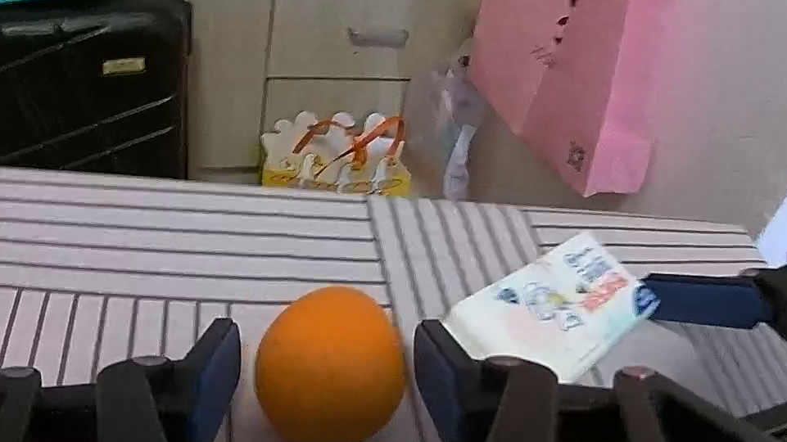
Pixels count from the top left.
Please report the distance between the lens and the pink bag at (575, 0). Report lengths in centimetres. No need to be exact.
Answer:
60
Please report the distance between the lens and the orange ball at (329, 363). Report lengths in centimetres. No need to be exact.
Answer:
14
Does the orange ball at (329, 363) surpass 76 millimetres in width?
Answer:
No.
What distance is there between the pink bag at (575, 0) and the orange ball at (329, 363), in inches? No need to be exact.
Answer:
23
